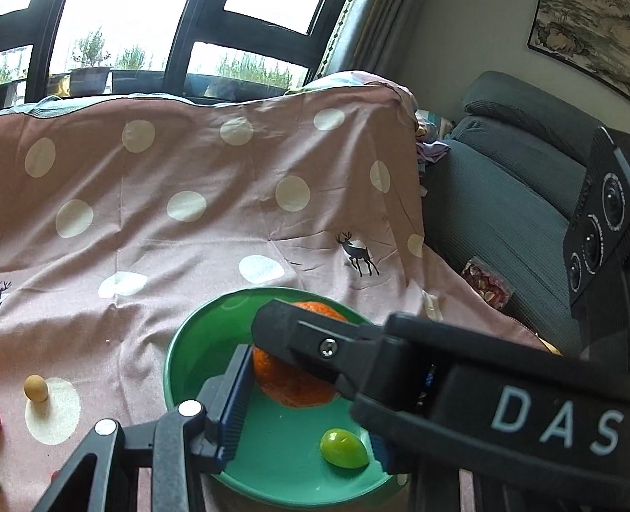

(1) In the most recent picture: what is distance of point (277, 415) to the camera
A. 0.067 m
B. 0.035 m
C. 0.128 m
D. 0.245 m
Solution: D.
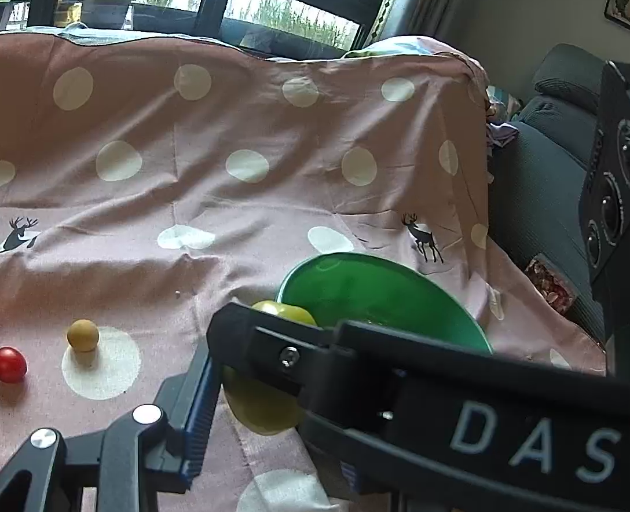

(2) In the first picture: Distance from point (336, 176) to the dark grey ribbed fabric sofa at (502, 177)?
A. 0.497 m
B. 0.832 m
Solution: A.
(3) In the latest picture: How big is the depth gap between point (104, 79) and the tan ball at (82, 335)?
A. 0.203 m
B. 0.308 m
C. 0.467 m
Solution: A.
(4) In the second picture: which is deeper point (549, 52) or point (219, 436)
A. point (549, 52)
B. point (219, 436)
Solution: A.
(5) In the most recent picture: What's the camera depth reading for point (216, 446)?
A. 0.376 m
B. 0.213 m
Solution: B.
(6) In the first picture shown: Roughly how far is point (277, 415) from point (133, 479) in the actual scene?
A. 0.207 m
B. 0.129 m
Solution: A.
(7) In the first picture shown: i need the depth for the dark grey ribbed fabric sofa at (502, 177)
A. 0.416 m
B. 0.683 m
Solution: B.
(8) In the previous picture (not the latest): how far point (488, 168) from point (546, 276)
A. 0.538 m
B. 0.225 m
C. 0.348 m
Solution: C.
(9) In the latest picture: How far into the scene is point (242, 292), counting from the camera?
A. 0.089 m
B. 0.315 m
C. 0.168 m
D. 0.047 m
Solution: B.
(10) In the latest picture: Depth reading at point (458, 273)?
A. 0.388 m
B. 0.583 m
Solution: B.
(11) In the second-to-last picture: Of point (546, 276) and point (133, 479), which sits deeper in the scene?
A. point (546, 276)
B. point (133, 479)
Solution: A.
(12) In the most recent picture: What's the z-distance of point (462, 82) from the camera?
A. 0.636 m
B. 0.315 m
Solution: A.
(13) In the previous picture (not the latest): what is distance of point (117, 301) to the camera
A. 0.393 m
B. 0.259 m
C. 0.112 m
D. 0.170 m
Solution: B.
